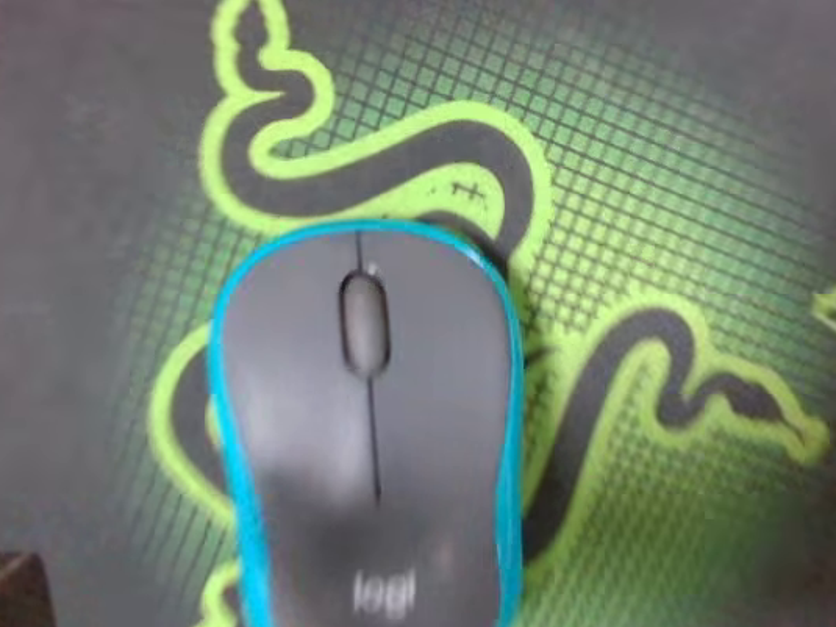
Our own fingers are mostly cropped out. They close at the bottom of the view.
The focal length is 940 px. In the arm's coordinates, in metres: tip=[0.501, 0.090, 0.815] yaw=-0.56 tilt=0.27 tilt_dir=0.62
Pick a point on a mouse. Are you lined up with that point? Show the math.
Mouse: at (369, 454)
Spot straight below the gripper: (406, 513)
Offset right in the image ≈ -0.006 m
Offset up in the image ≈ 0.010 m
Image right, in the arm's axes = (cos(yaw), sin(yaw)) = (cos(-0.56), sin(-0.56)) = (0.847, -0.531)
Image up, in the arm's axes = (-sin(yaw), cos(yaw)) = (0.531, 0.847)
Move = offset right × image right + offset up × image up = -0.006 × (0.847, -0.531) + 0.010 × (0.531, 0.847) = (0.000, 0.012) m
Target = tip + move = (0.501, 0.090) + (0.000, 0.012) = (0.501, 0.102) m
Distance to move = √(0.000² + 0.012²) = 0.012 m
Lined up (within 0.02 m)? 0.012 < 0.02, so yes
